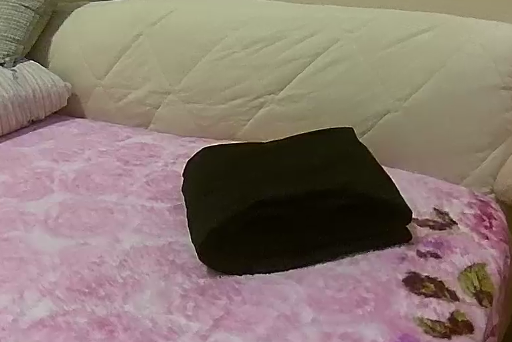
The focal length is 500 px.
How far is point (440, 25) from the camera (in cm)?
47.2
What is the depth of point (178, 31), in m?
0.566
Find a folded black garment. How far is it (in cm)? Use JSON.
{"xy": [295, 200], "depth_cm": 36.7}
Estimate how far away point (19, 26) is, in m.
0.602
